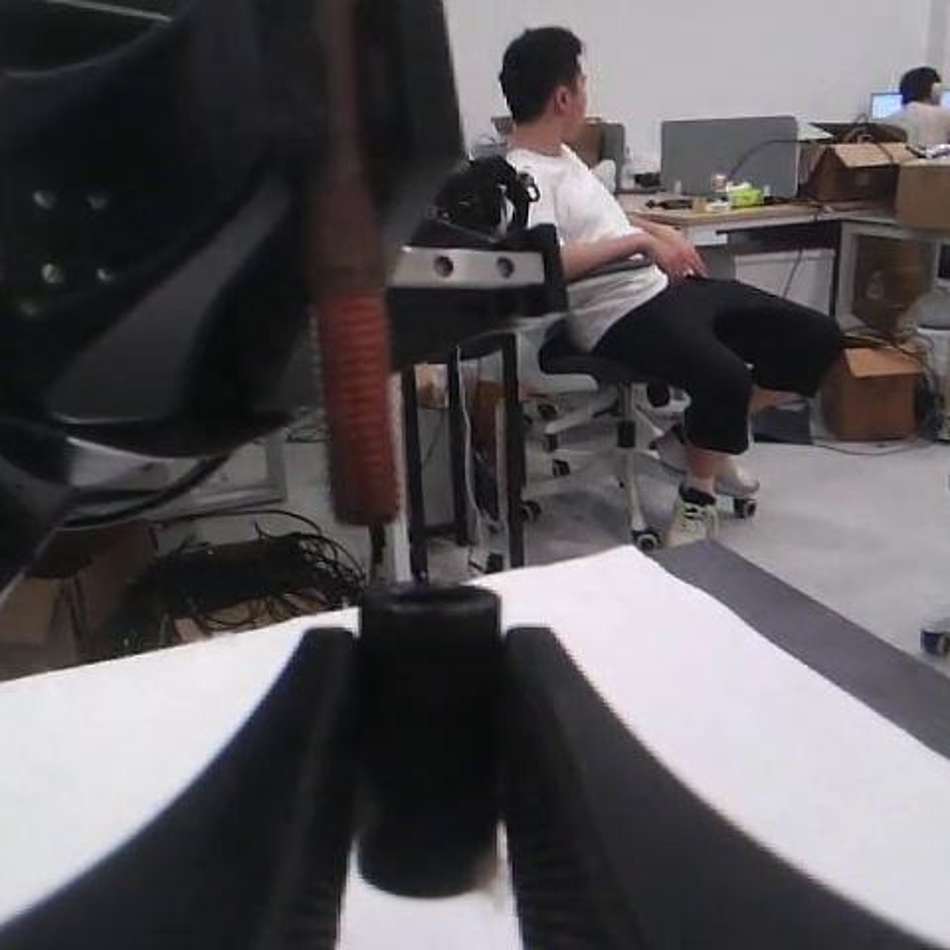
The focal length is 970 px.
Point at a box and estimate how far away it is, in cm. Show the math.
Pixel: (869, 390)
Edges: (868, 439), (873, 348)
Apparent size = sqrt((873 - 868)**2 + (439 - 348)**2) = 91 px
Actual size ~ 29.3 cm
Distance = focal length * actual size / apparent size = 970 * 29.3 / 91 = 312.3 cm
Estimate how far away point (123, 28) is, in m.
0.195
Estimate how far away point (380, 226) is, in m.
0.109
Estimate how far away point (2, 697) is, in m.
0.637
